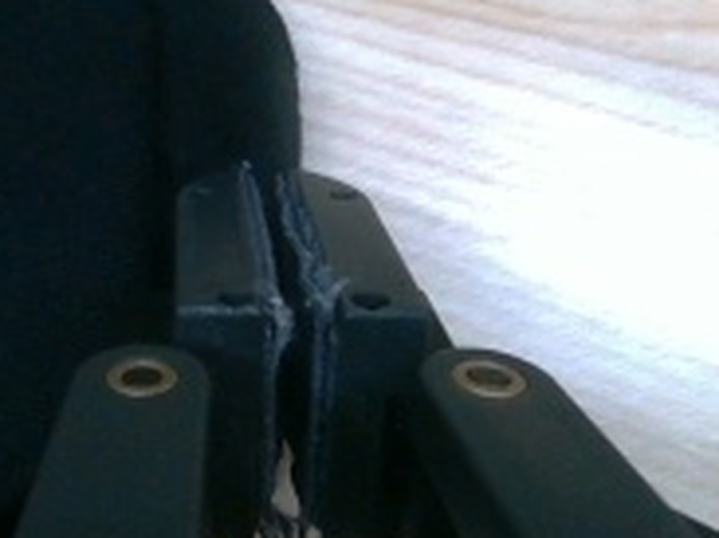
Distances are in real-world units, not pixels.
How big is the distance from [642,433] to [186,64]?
74 mm

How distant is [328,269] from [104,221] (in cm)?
2.7

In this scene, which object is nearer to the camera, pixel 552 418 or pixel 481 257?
pixel 552 418

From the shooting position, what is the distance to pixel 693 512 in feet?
0.39

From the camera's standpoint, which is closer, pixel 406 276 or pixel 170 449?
pixel 170 449

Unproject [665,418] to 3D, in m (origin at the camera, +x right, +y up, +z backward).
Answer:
(0.038, -0.019, -0.120)

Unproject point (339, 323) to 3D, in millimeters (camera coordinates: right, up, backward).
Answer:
(-2, -5, -79)

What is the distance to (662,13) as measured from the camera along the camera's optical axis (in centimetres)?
13.3

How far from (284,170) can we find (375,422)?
0.03 meters

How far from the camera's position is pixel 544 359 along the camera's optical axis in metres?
0.12

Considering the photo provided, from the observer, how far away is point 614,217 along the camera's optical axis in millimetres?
125

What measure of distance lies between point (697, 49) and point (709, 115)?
1.0 cm

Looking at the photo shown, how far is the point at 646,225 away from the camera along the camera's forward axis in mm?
125

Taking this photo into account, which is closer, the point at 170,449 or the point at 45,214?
the point at 170,449

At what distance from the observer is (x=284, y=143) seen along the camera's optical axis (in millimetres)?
100

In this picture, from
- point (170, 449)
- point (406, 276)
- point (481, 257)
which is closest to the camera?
point (170, 449)

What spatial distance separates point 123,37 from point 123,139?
0.01 meters

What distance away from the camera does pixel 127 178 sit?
0.09m

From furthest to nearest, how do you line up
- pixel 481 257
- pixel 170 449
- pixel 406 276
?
pixel 481 257 > pixel 406 276 > pixel 170 449

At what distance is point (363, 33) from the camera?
0.410 ft

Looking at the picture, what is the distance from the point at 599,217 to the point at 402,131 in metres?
0.03

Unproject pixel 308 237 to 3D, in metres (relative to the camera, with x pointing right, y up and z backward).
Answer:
(-0.006, 0.003, -0.091)

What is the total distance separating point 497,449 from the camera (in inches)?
2.66
